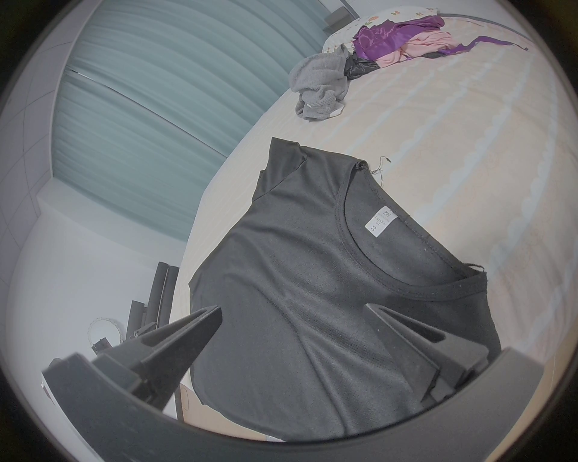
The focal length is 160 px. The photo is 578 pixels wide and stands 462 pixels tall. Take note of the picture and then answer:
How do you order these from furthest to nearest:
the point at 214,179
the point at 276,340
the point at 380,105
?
1. the point at 214,179
2. the point at 380,105
3. the point at 276,340

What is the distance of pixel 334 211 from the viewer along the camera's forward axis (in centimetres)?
19.5

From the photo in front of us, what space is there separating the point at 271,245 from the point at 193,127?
159.9 cm

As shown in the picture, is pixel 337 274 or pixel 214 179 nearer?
pixel 337 274

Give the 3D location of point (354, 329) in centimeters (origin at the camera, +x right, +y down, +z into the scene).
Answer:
(6.0, 9.0, 12.2)

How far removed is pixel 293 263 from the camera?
20.7cm

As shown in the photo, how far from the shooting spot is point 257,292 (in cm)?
23.3

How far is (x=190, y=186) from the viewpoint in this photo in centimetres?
161.2

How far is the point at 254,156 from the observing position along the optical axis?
578 millimetres

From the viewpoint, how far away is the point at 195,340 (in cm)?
6.1

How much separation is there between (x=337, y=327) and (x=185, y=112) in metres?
1.772

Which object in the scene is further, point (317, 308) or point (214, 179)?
point (214, 179)

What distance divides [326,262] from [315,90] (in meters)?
0.367

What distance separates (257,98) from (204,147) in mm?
692

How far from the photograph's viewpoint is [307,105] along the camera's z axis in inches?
13.07

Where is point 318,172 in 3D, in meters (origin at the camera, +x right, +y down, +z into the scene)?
(0.049, -0.095, 0.241)

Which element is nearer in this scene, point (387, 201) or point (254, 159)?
point (387, 201)

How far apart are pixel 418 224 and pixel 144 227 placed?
9.700 feet

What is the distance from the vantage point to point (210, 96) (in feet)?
3.266

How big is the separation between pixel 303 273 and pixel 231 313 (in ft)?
0.588

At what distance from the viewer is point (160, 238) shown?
80.93 inches

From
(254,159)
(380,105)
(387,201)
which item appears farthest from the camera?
(254,159)

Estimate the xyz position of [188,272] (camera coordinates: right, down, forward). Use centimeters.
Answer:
(-47.3, 19.8, 64.0)
